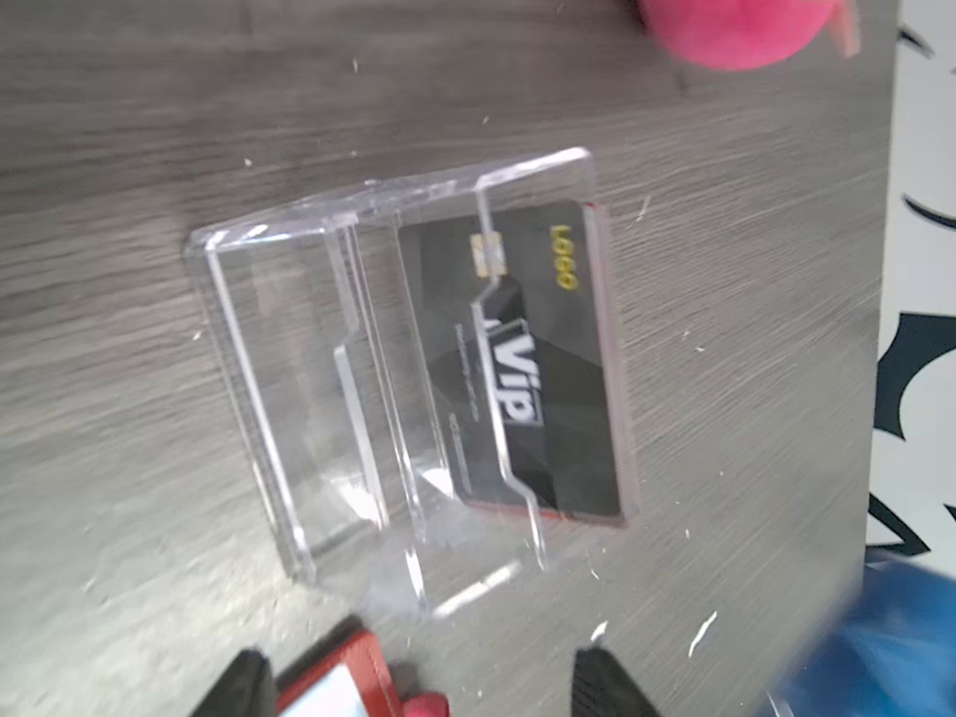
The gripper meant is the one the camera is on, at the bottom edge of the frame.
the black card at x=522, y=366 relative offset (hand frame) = Right: 3.2 cm, up: 1.3 cm, forward: 8.0 cm
